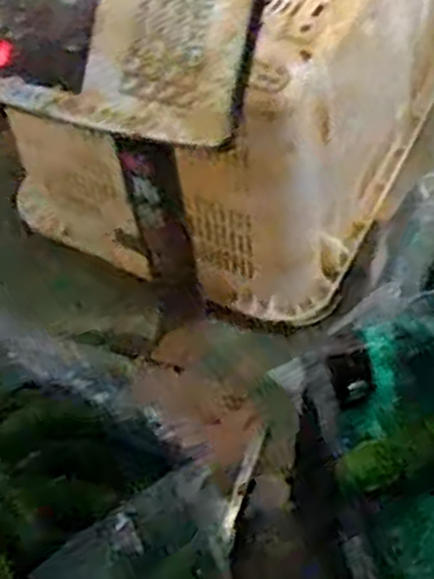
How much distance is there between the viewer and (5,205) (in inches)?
45.55

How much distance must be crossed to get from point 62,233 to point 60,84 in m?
0.496

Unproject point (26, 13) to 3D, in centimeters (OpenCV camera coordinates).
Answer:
(-15.5, -22.5, 67.3)

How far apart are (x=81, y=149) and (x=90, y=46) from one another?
1.296ft

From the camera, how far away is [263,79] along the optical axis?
2.583 ft

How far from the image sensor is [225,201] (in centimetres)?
95.7

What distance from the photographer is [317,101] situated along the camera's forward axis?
85.0cm

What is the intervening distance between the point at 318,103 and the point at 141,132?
10.79 inches

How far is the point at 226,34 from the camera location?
0.612 m

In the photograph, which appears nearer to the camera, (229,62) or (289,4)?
(229,62)

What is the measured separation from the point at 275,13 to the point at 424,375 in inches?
18.99

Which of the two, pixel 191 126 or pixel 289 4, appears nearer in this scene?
pixel 191 126

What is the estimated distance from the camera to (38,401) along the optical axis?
844 millimetres

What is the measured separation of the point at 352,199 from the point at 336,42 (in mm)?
322

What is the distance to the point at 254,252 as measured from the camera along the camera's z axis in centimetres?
100.4

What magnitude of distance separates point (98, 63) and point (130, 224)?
46.2 centimetres

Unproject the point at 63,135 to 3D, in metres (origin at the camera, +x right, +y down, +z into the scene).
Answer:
(-0.191, -0.193, 1.044)

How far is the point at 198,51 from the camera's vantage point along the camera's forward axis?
622 millimetres

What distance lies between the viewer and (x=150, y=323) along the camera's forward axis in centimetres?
110.9

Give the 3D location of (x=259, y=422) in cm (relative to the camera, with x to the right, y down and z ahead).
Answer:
(4.5, 13.4, 87.6)
